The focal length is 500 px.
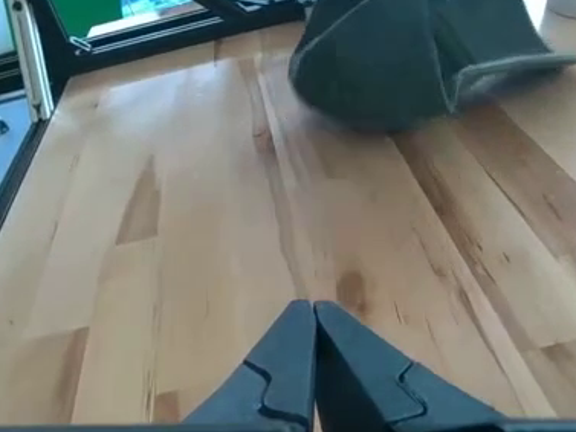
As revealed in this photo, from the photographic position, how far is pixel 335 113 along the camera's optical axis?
1.312 feet

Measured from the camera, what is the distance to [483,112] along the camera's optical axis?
1.282ft

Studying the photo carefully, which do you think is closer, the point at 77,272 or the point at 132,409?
the point at 132,409

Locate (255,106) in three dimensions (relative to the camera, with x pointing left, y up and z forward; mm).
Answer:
(31, 103, 471)

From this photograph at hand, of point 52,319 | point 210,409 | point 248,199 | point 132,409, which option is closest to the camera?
point 210,409

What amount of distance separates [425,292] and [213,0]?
0.49m

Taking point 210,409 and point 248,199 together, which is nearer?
point 210,409

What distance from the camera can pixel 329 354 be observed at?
0.276ft

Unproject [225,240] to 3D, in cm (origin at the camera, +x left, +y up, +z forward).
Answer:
(4.2, -1.7, 33.0)

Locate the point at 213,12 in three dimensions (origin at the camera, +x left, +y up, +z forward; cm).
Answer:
(9.3, 25.0, 61.8)

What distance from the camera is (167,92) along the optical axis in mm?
534

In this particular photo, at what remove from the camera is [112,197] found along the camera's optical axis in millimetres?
396

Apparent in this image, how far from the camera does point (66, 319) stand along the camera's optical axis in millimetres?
300

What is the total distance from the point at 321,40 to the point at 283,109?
0.10m

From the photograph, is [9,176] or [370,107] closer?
[370,107]

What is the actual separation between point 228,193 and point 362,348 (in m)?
0.30

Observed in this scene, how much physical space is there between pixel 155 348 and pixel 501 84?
0.34 meters

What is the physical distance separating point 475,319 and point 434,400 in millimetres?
202

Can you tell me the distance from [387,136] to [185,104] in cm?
21.9

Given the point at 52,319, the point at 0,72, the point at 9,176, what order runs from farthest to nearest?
1. the point at 0,72
2. the point at 9,176
3. the point at 52,319

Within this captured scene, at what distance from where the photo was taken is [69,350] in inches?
11.02

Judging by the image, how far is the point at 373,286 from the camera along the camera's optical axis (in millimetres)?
277

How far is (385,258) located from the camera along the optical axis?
0.954 feet
